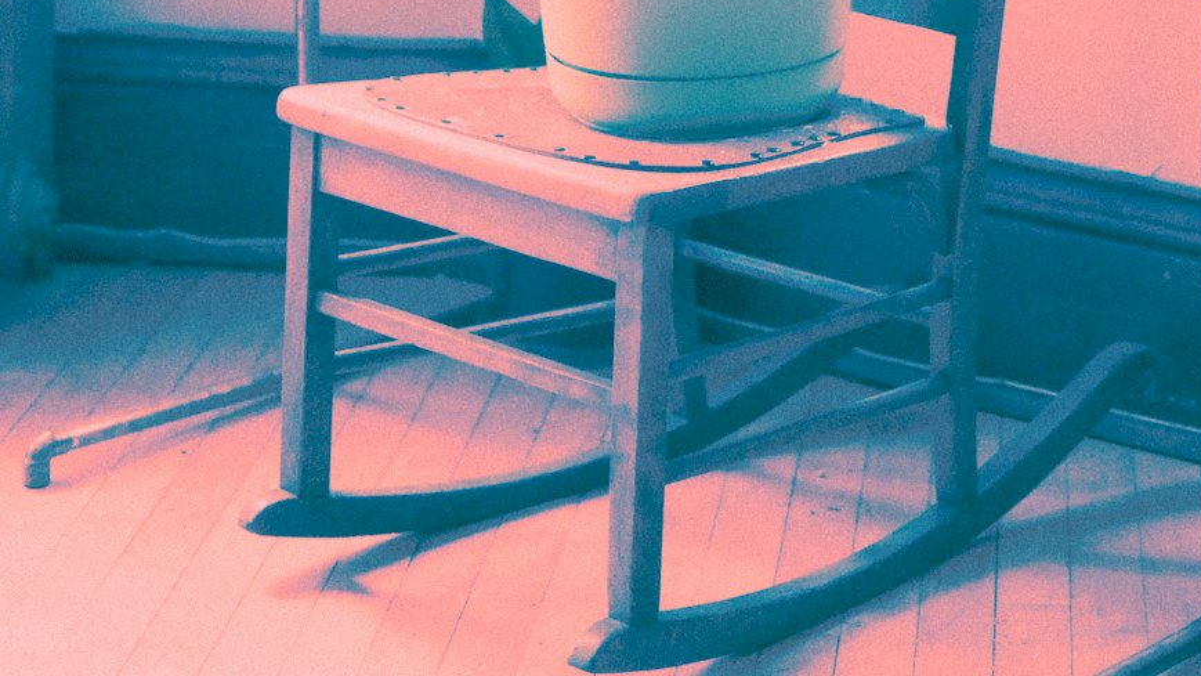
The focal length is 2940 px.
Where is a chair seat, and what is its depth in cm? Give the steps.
Pixel: (599, 162)
Opposite edges: (278, 112), (941, 151)
Span in the image = sqrt((941 - 278)**2 + (151 - 112)**2) = 664 px
Actual span ~ 50.5 cm
Depth = focal length * actual span / span in the image = 2940 * 50.5 / 664 = 223.6 cm
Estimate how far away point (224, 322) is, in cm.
288.2
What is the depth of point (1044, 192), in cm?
272.7
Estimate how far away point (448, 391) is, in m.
2.75
